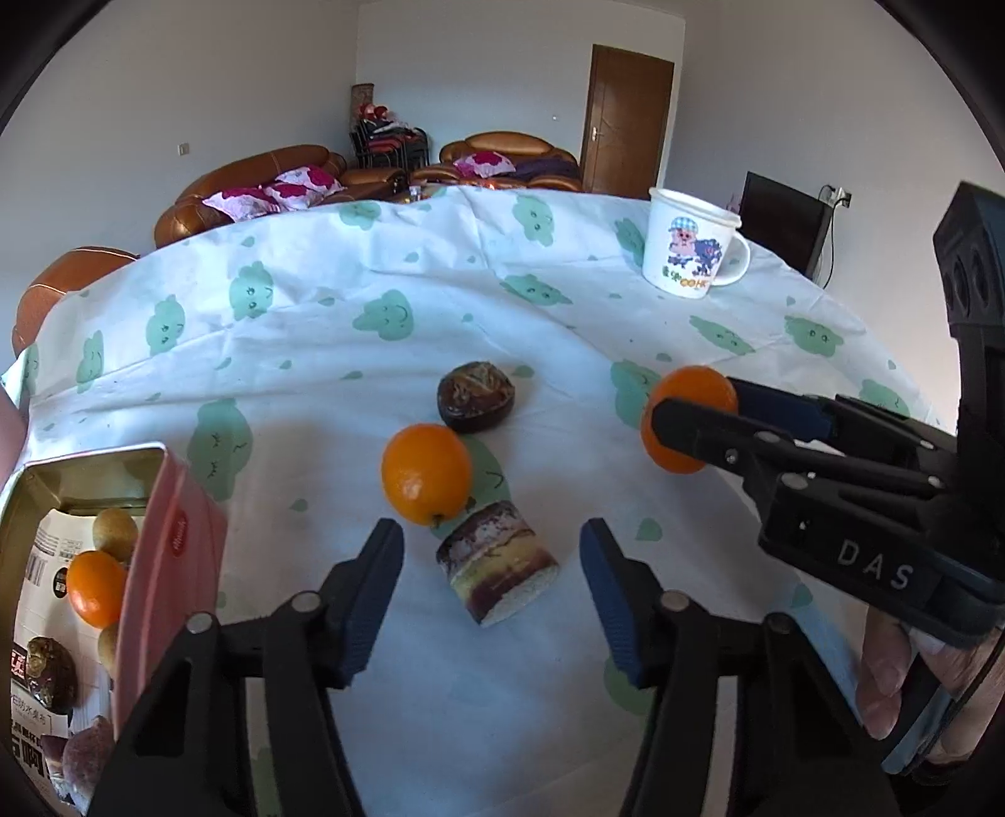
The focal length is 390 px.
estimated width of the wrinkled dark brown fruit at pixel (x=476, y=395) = 3.7 cm
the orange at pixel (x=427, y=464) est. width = 3.4 cm
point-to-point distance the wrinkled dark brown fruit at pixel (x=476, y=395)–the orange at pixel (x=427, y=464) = 5.3 cm
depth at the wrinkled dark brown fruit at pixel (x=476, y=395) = 17.8 cm
